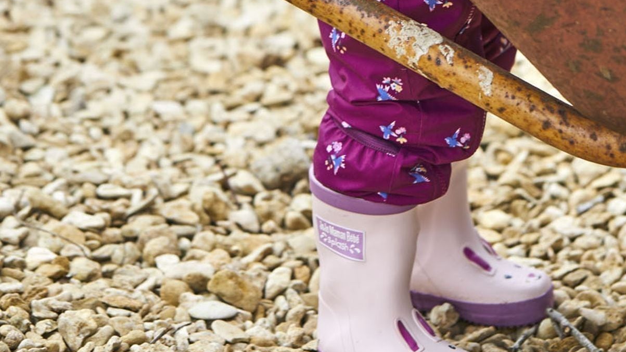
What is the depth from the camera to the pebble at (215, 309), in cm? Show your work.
Opposite edges: (186, 308), (238, 311)
True size across the view ≈ 3.5 cm
Size in the image = √((238 − 186)² + (311 − 308)²) = 52 px
Focal length ≈ 3900 px
Distance from the camera = focal length × true size ÷ size in the image = 3900 × 3.5 ÷ 52 = 262.5 cm
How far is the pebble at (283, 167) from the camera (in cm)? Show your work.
Opposite edges: (260, 182), (304, 146)
True size across the view ≈ 4.1 cm
Size in the image = √((304 − 260)² + (182 − 146)²) = 57 px
Distance from the camera = focal length × true size ÷ size in the image = 3900 × 4.1 ÷ 57 = 280.5 cm
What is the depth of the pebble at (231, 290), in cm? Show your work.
Opposite edges: (212, 276), (260, 300)
True size across the view ≈ 3.7 cm
Size in the image = √((260 − 212)² + (300 − 276)²) = 54 px
Distance from the camera = focal length × true size ÷ size in the image = 3900 × 3.7 ÷ 54 = 267.2 cm
